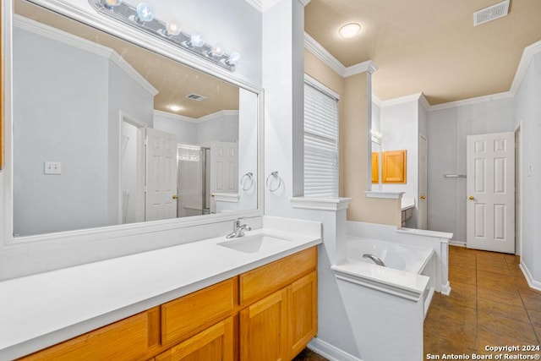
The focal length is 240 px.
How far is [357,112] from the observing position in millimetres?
3299

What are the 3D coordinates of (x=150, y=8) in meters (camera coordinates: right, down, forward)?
(-0.64, -0.91, 1.29)

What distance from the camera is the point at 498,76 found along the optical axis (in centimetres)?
356

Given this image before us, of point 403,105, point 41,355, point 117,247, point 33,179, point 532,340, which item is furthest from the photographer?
point 403,105

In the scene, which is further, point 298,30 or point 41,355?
point 298,30

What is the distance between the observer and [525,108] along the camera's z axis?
10.5 feet

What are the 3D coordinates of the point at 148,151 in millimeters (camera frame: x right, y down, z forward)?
(-708, -167, 1418)

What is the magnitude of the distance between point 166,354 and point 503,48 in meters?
4.20

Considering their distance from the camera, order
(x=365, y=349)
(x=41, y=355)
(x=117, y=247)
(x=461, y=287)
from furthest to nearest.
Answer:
(x=461, y=287), (x=365, y=349), (x=117, y=247), (x=41, y=355)

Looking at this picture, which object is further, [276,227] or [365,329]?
[276,227]

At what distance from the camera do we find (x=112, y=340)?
75cm

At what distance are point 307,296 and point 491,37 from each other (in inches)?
128

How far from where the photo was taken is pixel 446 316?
218cm

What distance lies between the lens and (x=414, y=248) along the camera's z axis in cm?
271

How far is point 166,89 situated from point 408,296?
183 centimetres

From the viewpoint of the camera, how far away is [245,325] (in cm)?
117

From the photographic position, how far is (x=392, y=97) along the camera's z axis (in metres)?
4.41

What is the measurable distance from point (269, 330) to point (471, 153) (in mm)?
4829

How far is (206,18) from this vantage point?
1.67 m

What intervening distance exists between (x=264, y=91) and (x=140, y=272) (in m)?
1.61

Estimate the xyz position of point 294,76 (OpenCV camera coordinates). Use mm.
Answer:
(189, -818, 1923)

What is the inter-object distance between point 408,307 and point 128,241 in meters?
1.53
